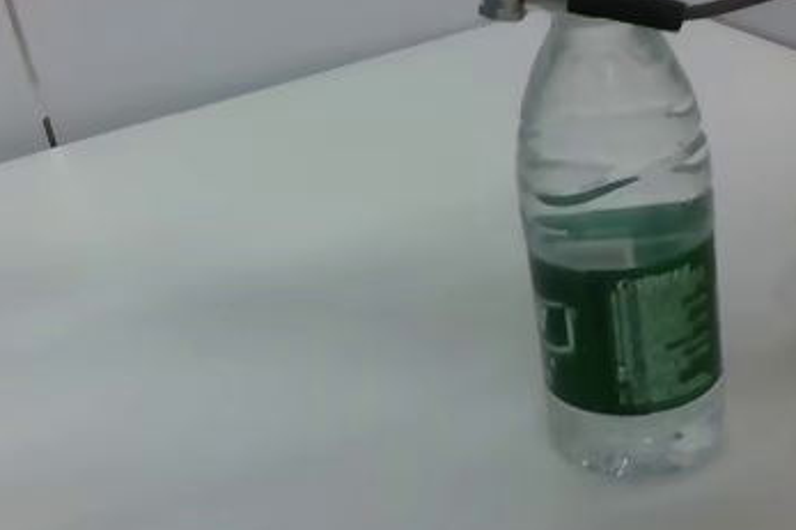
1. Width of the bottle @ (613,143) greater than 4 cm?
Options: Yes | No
Yes
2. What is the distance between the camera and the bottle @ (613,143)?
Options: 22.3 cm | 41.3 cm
41.3 cm
